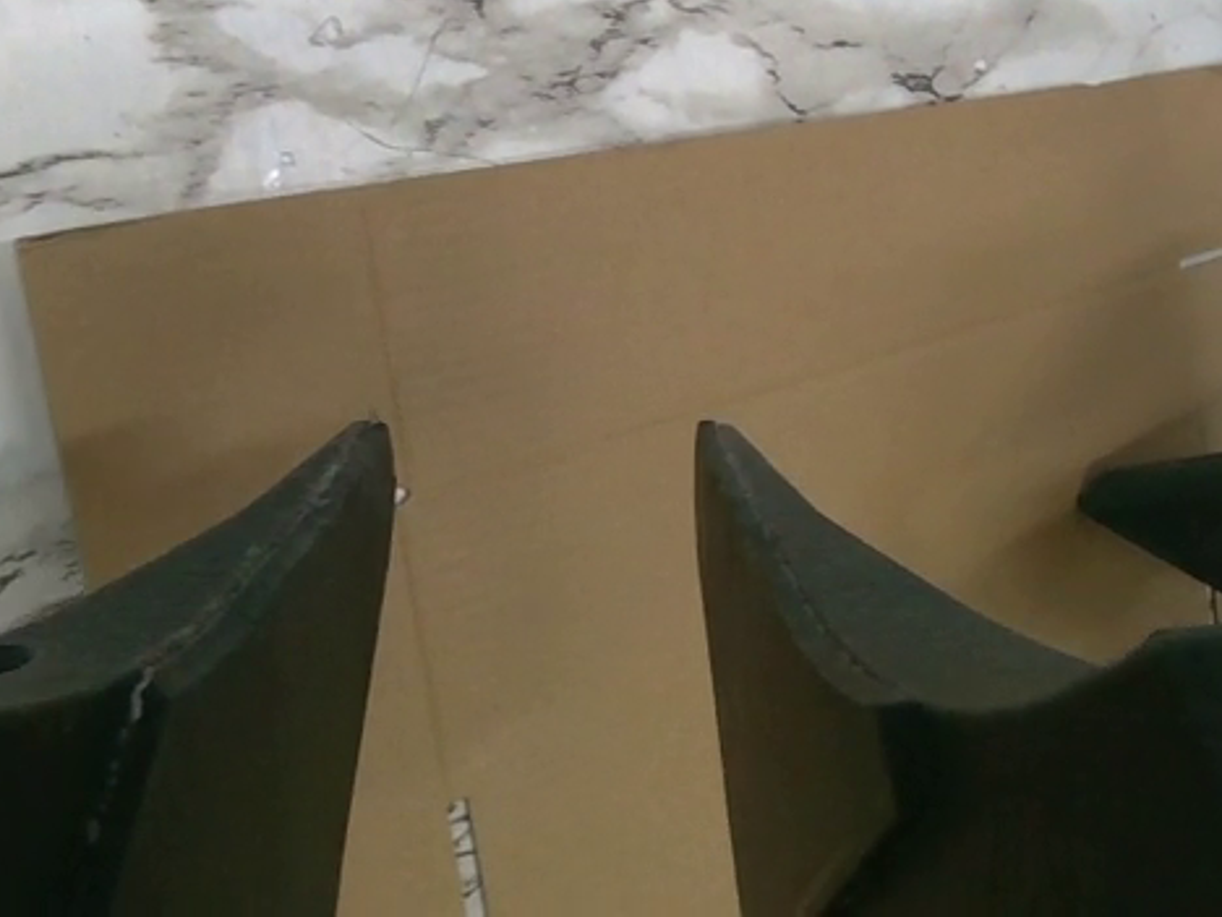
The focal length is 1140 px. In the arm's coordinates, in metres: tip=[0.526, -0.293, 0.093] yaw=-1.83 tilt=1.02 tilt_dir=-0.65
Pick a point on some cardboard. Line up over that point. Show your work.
Cardboard: pixel (889, 288)
Where the gripper would land: (354, 418)
Offset right in the picture ~ 0.136 m
Offset up in the picture ~ 0.027 m
Picture right, in the arm's axes = (cos(yaw), sin(yaw)) = (cos(-1.83), sin(-1.83)) = (-0.256, -0.967)
Picture up, in the arm's axes = (-sin(yaw), cos(yaw)) = (0.967, -0.256)
Move = offset right * picture right + offset up * picture up = 0.136 * (-0.256, -0.967) + 0.027 * (0.967, -0.256) = (-0.009, -0.138) m
Goal = tip + move = (0.526, -0.293) + (-0.009, -0.138) = (0.517, -0.431) m
Length of the move = sqrt((-0.009)**2 + (-0.138)**2) = 0.138 m
Lined up to begin with (within 0.02 m)? 0.138 >= 0.02, so no
